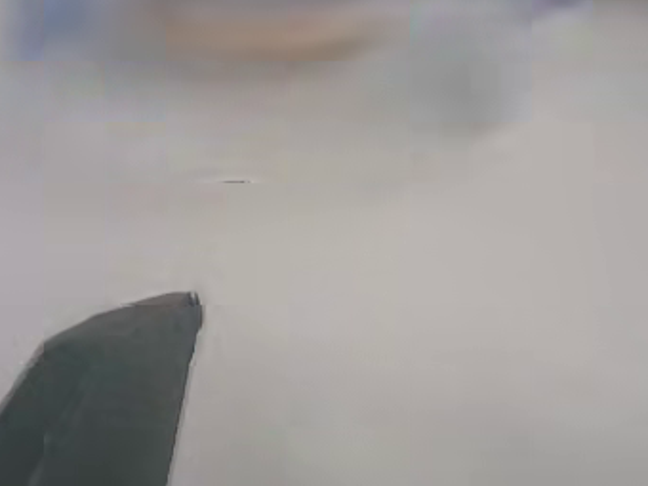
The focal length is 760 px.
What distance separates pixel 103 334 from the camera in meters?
0.080

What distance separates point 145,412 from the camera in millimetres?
84

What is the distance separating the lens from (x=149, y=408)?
0.085 metres

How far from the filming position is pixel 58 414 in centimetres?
6.8

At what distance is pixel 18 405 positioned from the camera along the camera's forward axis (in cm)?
6.9

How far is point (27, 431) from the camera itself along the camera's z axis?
2.62 inches
